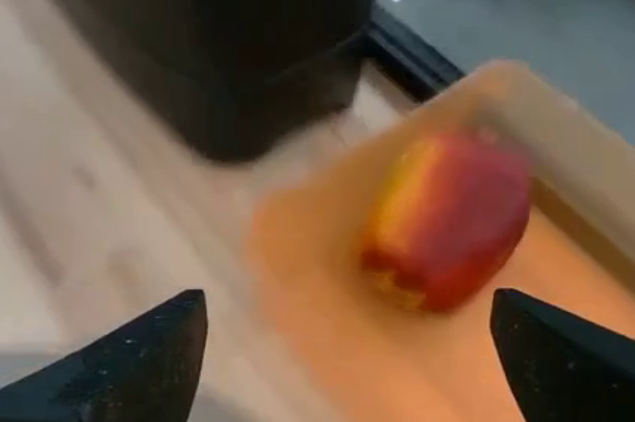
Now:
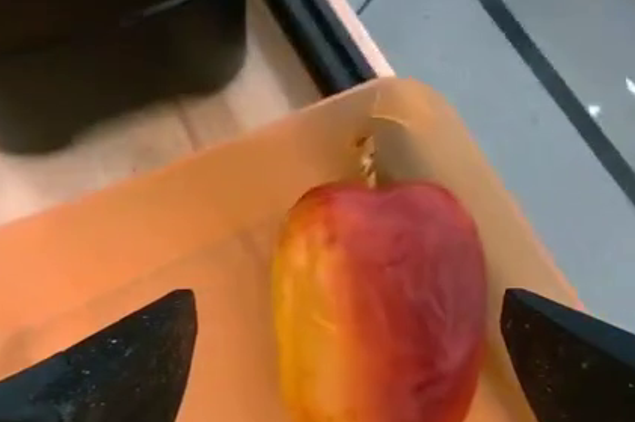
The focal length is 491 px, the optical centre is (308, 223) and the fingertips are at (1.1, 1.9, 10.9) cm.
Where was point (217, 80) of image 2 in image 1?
[347, 100]
